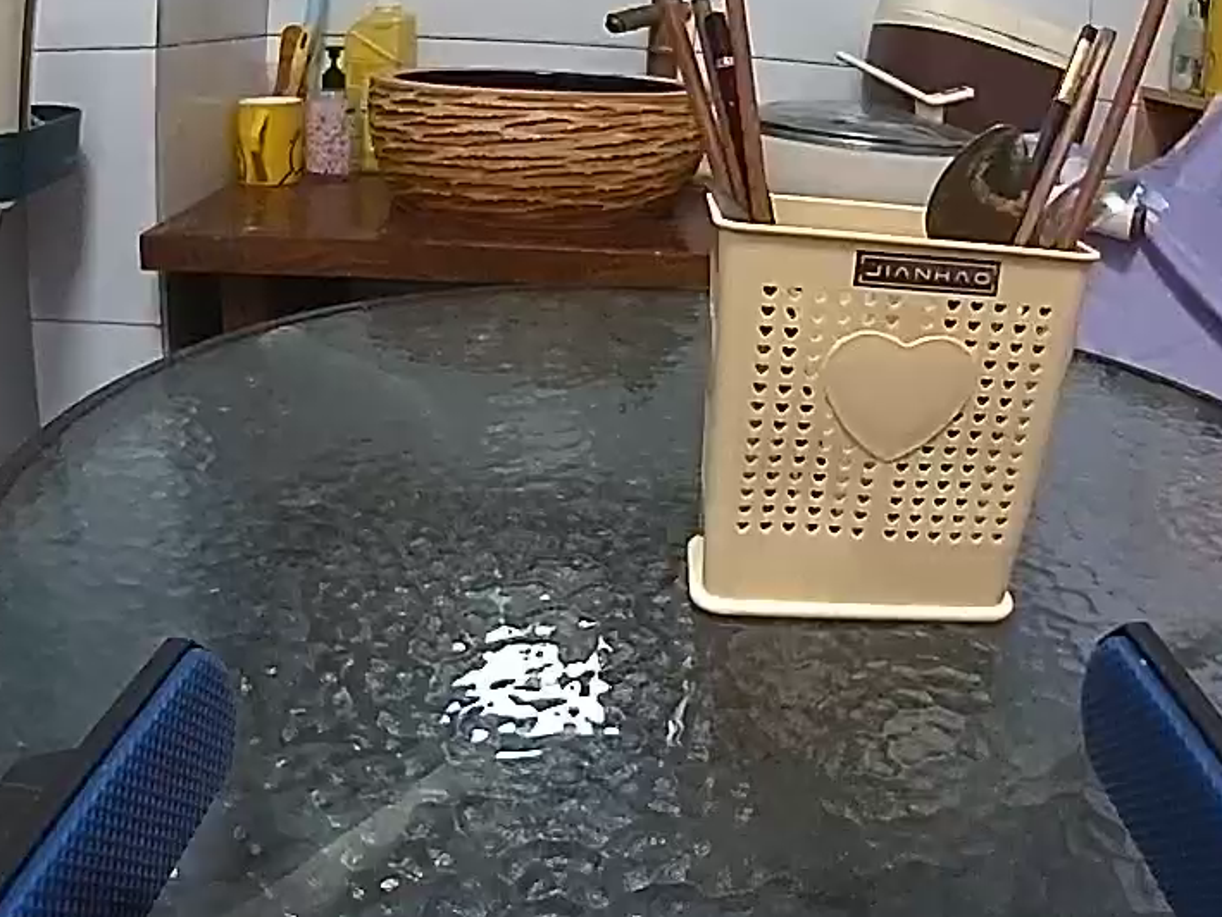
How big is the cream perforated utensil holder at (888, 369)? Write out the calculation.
True size ≈ 16.6 cm
Edges: (875, 618), (905, 205)
Size in pixels = sqrt((905 - 875)^2 + (618 - 205)^2) = 414 px
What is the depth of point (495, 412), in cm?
59.4
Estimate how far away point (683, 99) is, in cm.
107.1
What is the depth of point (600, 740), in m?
0.327
